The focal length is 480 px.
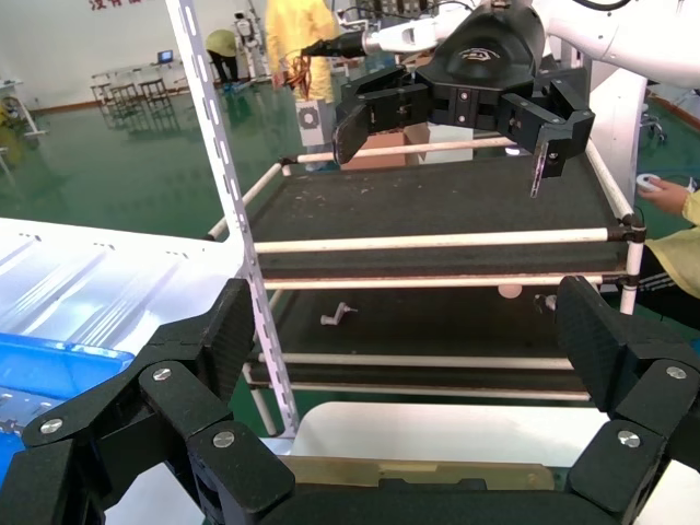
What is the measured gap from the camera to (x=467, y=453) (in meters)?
0.708

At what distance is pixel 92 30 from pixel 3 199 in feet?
8.760

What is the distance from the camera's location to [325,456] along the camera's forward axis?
673 millimetres

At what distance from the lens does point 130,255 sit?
694mm

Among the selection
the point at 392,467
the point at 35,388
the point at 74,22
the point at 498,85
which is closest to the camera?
the point at 498,85

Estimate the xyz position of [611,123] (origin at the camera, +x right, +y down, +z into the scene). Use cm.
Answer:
(94.1, -50.1, 165.7)

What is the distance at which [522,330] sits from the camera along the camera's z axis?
1454 mm

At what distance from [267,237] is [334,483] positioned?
2.649 feet

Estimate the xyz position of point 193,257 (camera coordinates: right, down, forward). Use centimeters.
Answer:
(-22.1, -0.7, 68.6)

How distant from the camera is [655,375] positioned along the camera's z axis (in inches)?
3.89

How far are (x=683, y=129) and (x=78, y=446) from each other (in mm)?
4849

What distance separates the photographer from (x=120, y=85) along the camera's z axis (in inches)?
226.04

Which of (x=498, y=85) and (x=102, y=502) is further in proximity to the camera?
(x=498, y=85)

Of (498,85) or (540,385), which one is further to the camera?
(540,385)

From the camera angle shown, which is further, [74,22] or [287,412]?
[74,22]

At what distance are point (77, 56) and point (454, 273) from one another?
6199mm

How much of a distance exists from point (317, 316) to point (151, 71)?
5249mm

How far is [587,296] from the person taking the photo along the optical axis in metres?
0.136

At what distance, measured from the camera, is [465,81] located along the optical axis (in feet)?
0.979

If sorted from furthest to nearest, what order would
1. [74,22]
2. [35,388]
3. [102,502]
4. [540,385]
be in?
[74,22]
[540,385]
[35,388]
[102,502]

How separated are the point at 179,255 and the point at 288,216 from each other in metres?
0.771

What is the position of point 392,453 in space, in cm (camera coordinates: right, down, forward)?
(6.5, 29.1, 71.7)

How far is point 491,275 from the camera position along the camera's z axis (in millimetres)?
1155
